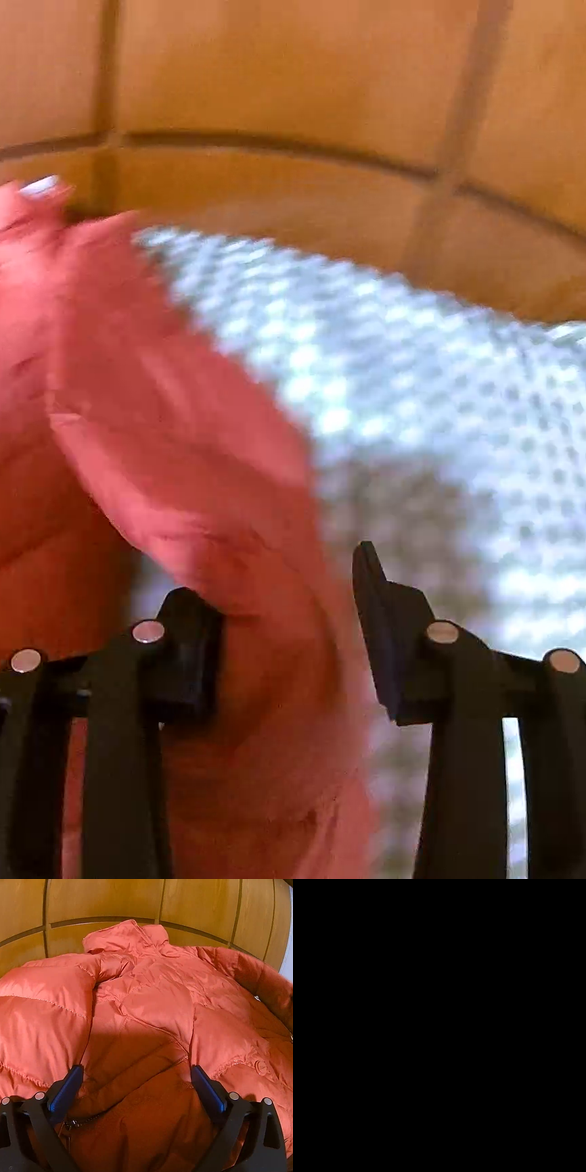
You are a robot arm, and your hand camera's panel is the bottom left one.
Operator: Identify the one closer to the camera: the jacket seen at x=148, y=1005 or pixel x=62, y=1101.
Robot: Pixel x=62, y=1101, it seems.
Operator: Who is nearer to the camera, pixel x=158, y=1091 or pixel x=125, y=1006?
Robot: Pixel x=158, y=1091, by the look of it.
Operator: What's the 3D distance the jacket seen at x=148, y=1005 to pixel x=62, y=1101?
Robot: Looks like 12.7 cm.
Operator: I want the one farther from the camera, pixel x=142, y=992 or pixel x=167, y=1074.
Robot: Pixel x=142, y=992, I'd say.
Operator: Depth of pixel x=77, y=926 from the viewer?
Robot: Approximately 31.9 cm.
